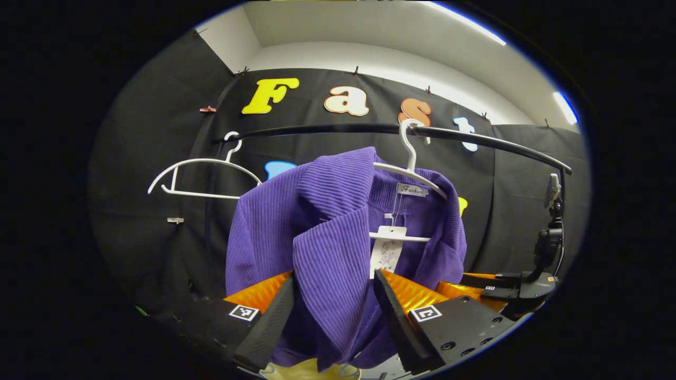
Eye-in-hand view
**From this vantage point, how far off is the surface at (336, 97) (millimeters)?**
816 millimetres

**The surface at (247, 248) closer than the surface at (283, 285)? True or false?**
False

**What's the distance from my viewpoint to the surface at (322, 134) (millimeters)?**
761 millimetres

**Is the surface at (387, 306) less than 200 millimetres away from where the picture was taken? True or false?**
True

**How far away from the viewer does the surface at (363, 237) sit (millimeters)?**
134 millimetres

**is the camera less than 560 millimetres away from the surface at (420, 174)
True or false?**
True

